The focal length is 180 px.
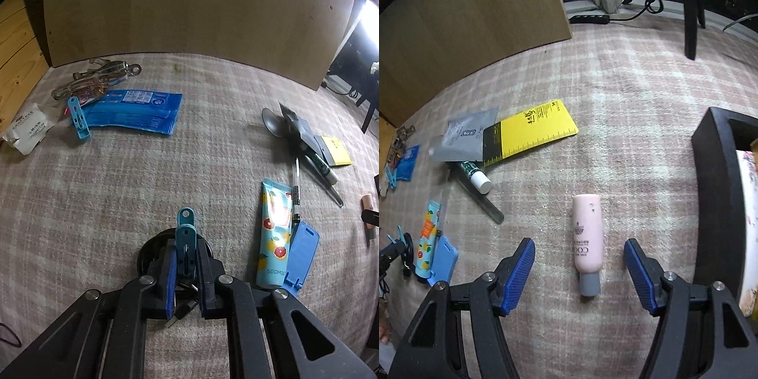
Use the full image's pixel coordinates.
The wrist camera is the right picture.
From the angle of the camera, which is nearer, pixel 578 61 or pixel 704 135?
pixel 704 135

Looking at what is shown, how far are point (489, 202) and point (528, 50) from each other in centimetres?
24.0

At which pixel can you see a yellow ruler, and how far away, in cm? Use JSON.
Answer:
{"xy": [529, 131], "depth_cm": 16.4}

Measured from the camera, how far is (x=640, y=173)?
132mm

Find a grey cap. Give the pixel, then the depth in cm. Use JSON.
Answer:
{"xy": [590, 284], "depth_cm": 10.9}

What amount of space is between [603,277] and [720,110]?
0.151 meters

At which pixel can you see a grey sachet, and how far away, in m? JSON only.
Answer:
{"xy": [468, 140], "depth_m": 0.174}

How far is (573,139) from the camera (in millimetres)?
155

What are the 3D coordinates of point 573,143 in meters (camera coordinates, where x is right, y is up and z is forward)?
(0.004, 0.040, 0.154)

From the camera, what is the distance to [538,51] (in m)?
0.209

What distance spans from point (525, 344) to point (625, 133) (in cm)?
22.1

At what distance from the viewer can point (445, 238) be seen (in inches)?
6.64

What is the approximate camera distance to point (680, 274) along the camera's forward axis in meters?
0.106

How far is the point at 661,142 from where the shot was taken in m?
0.134

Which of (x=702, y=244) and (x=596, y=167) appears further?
(x=596, y=167)

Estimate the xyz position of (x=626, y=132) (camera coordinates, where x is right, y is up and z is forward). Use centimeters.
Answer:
(5.0, 4.9, 14.3)

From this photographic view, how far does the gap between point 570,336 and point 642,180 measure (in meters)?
0.146

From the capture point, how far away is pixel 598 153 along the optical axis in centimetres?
14.5

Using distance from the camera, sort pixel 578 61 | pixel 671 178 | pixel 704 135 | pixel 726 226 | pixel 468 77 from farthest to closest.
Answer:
1. pixel 468 77
2. pixel 578 61
3. pixel 671 178
4. pixel 704 135
5. pixel 726 226

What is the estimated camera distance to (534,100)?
0.179 metres
